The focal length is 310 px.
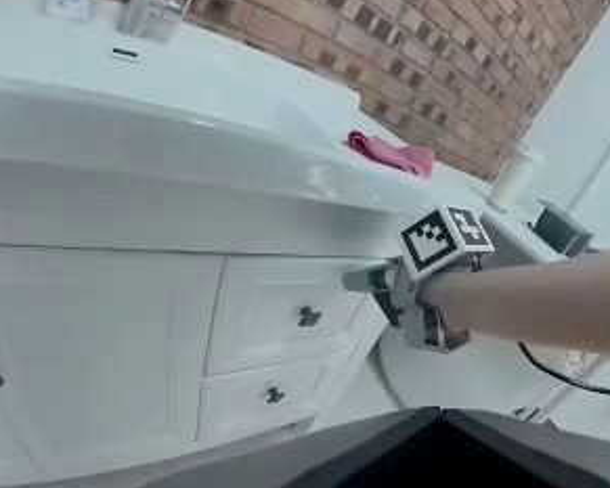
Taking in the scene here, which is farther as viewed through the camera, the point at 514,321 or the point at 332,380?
the point at 332,380

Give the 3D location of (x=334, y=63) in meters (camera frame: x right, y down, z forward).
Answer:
(0.050, -0.466, 0.777)

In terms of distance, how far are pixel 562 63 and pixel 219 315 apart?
1634 mm

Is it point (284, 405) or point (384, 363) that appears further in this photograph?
point (384, 363)

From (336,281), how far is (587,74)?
4.989 ft

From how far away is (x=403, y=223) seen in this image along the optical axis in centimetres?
46.9

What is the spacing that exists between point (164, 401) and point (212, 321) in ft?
0.548

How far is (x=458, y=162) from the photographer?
3.783ft

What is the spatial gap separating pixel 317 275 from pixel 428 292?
186 millimetres

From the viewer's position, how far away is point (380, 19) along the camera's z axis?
2.397ft

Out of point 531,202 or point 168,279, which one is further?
point 531,202

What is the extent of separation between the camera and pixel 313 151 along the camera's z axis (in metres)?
0.304

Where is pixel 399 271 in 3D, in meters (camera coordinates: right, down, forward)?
(0.101, 0.030, 0.337)

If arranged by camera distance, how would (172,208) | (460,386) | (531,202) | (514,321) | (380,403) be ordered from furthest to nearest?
1. (531,202)
2. (380,403)
3. (460,386)
4. (172,208)
5. (514,321)

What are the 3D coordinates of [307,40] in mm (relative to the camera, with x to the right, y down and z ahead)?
(-25, -490, 724)

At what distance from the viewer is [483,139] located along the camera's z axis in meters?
1.124

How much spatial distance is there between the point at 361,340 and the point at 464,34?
0.961m

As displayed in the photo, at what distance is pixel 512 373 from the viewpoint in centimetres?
68.3

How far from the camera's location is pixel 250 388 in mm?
544

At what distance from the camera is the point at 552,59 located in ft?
3.158

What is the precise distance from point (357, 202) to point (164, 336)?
285mm

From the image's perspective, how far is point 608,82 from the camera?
859 mm

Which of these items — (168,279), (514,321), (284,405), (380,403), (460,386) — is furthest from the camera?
(380,403)
